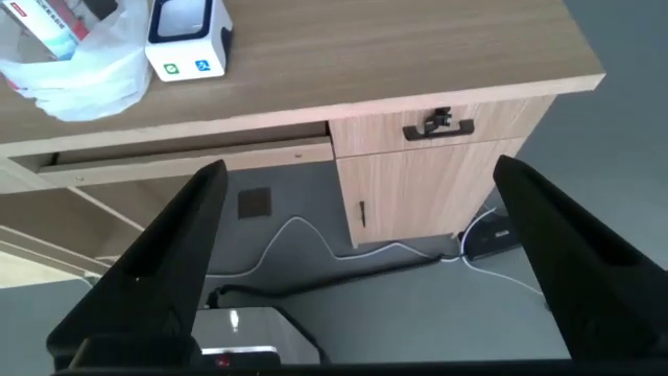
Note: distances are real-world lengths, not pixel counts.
Between pixel <100, 230> and pixel <237, 26>, the distance is 0.877 metres.
The estimated distance from pixel <638, 237> to pixel <135, 170> is 1.467 metres.
The camera is separated from pixel <237, 26> by 0.542 metres.
